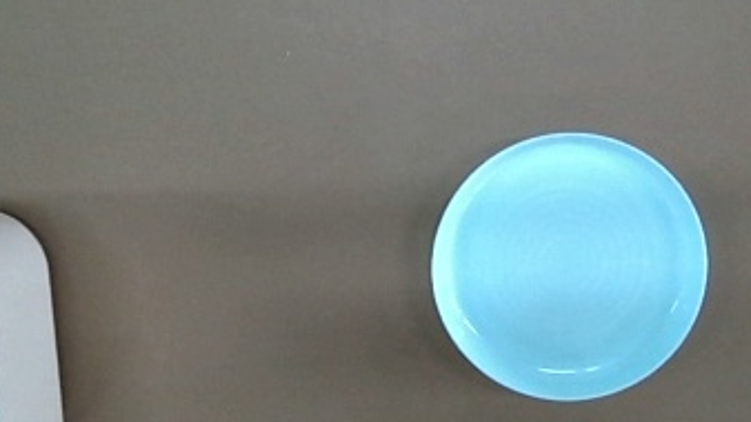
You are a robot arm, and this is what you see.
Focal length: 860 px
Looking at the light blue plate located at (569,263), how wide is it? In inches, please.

About 7.2 inches across.

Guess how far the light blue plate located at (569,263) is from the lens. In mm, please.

585 millimeters or so.

